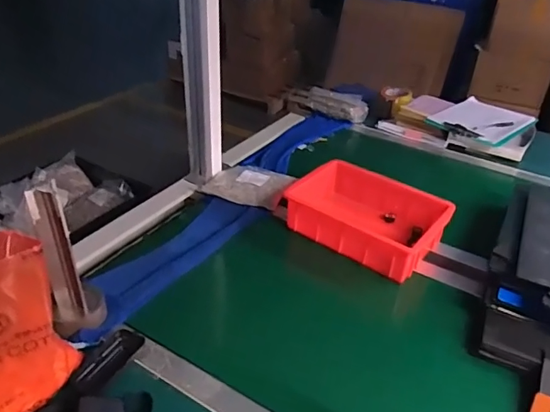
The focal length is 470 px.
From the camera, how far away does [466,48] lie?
100.25 inches

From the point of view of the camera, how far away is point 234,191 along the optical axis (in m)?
1.038

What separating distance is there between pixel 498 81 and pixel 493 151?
4.225 feet

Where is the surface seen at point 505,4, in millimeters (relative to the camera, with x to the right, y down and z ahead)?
(1066, -931, 2175)

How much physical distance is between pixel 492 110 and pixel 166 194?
97.7 cm

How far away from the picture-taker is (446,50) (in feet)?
7.946

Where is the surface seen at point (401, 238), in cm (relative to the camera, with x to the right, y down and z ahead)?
(26.8, 6.8, 99.4)

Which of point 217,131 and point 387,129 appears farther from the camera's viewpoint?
point 387,129

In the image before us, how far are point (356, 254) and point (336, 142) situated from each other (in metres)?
0.519

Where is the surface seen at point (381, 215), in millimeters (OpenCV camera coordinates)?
(232, 21, 1022)

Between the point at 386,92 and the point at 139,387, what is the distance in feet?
3.735

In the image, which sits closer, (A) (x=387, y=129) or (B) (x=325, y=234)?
(B) (x=325, y=234)

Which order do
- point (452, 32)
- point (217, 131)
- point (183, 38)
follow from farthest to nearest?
1. point (452, 32)
2. point (217, 131)
3. point (183, 38)

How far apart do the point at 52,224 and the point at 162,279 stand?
0.260m

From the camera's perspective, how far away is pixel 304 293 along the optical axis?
41.54 inches

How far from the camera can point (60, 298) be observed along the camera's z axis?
0.717 m

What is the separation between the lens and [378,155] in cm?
137.2

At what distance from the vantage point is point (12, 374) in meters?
0.571

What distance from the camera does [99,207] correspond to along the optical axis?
1229mm

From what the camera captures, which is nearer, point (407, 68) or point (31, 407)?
point (31, 407)

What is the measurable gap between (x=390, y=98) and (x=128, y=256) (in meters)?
0.906

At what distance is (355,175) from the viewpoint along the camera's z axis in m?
1.046

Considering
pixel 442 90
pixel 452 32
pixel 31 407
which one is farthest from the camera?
pixel 442 90
